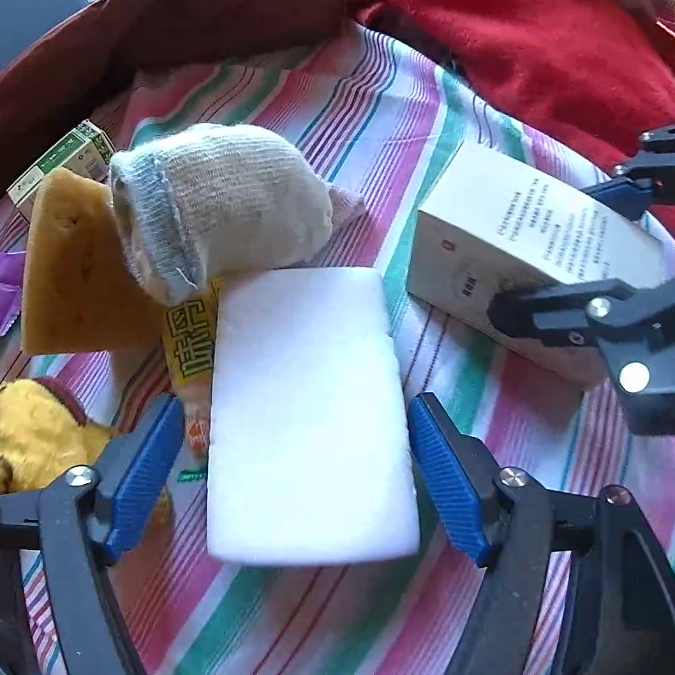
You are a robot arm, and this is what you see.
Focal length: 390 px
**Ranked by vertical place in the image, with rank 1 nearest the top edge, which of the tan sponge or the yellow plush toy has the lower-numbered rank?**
The tan sponge

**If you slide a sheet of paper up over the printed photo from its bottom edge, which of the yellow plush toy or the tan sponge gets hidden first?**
The yellow plush toy

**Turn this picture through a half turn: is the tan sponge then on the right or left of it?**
Right

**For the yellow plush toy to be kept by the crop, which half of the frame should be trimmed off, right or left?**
Right

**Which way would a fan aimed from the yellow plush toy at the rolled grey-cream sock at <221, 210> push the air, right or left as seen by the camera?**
Right

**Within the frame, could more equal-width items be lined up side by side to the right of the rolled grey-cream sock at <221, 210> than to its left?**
Yes

